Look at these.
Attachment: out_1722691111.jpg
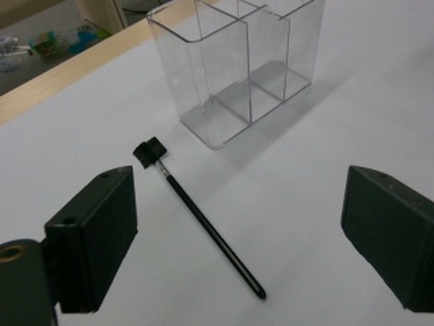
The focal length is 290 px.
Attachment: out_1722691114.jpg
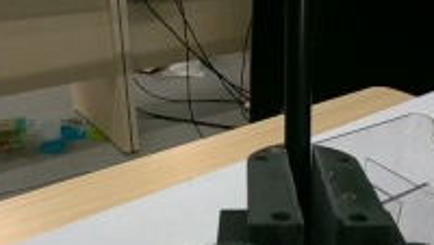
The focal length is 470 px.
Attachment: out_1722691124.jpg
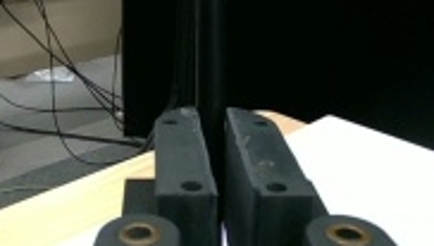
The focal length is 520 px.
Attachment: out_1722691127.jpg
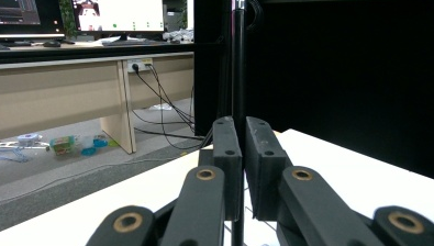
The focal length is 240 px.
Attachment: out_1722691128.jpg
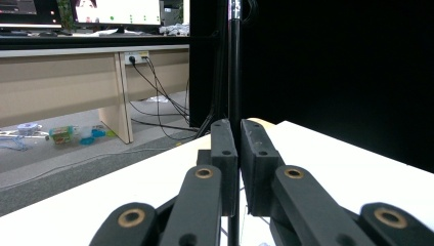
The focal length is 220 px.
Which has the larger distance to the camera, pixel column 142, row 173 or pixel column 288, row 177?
pixel column 142, row 173
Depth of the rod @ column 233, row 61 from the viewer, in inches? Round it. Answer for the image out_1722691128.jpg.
4
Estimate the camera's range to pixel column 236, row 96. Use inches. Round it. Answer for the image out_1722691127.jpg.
5
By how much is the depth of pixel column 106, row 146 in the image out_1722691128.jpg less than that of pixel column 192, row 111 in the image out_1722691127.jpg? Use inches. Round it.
16
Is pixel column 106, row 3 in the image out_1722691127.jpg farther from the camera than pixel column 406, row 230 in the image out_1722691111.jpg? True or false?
true
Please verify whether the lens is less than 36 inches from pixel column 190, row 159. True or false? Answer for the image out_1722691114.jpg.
true
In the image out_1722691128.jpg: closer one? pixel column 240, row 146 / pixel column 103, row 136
pixel column 240, row 146
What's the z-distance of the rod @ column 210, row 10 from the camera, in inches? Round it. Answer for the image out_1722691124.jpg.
4
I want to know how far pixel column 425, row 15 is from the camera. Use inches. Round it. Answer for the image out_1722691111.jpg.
12
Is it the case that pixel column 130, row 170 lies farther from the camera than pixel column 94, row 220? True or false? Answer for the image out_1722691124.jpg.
true
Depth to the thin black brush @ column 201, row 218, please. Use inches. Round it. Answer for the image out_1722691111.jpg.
8
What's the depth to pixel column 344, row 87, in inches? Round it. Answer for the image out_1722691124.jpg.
49
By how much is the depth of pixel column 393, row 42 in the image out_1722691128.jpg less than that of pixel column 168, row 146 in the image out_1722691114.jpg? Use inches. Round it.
43
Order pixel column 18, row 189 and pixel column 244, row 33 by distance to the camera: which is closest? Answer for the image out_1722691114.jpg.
pixel column 18, row 189
